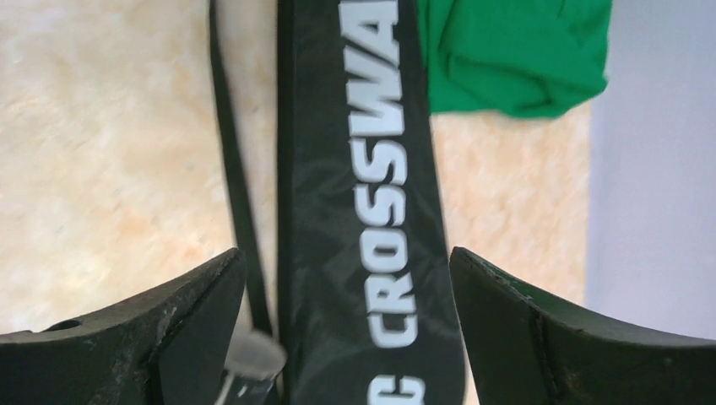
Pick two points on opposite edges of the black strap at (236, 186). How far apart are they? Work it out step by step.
Real size ≈ 26.3 cm
Edges: (209, 25), (262, 331)
Size in pixels = √((262 - 209)² + (331 - 25)²) = 311 px
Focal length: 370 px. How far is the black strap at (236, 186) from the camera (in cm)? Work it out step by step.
Depth = focal length · real size / size in pixels = 370 · 26.3 / 311 = 31.3 cm
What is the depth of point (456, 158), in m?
0.39
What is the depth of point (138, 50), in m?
0.25
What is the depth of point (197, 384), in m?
0.10
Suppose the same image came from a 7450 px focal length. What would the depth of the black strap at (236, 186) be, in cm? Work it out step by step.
Depth = focal length · real size / size in pixels = 7450 · 26.3 / 311 = 630.0 cm
